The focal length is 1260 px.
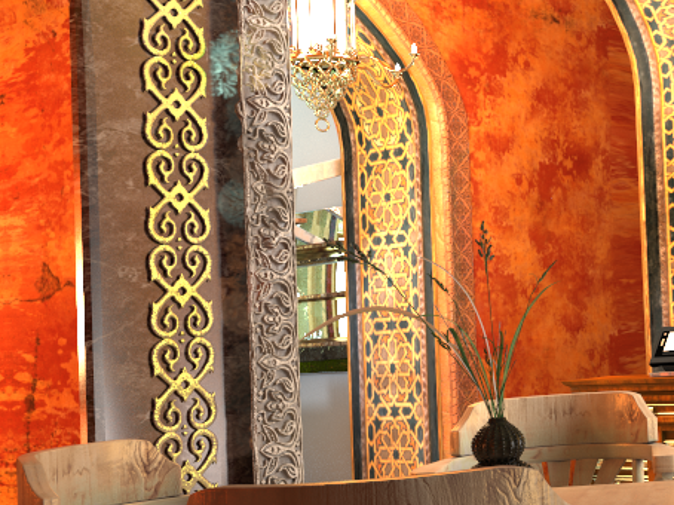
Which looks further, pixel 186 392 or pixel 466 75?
pixel 466 75

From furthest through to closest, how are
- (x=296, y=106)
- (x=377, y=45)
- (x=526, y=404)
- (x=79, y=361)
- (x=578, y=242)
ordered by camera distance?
(x=296, y=106)
(x=578, y=242)
(x=377, y=45)
(x=79, y=361)
(x=526, y=404)

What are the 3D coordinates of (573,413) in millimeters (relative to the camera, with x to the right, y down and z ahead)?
(749, 523, 4079)

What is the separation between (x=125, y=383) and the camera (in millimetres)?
4909

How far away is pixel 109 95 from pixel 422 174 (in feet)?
17.8

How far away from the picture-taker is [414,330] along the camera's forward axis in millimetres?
10237

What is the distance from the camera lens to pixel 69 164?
495 cm

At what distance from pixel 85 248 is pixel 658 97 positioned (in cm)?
459

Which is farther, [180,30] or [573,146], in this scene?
[573,146]

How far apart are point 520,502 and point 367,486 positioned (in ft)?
0.79

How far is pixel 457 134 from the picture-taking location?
10.2 meters

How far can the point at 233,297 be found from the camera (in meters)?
5.19

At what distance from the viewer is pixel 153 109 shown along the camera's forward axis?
5.06 m

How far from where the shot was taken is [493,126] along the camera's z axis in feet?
34.4

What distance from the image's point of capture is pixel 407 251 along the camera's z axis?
10.3 metres

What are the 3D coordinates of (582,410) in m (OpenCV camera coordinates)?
(0.78, 0.51, 4.07)

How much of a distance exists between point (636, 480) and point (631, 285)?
7670 mm

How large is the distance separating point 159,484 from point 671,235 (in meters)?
5.31

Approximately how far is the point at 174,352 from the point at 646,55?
14.8 feet

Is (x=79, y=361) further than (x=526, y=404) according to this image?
Yes

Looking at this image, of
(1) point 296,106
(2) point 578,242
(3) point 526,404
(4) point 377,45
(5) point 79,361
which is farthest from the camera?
(1) point 296,106

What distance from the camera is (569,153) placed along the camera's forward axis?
36.1 feet

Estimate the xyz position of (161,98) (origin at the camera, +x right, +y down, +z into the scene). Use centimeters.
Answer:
(-61, -56, 507)
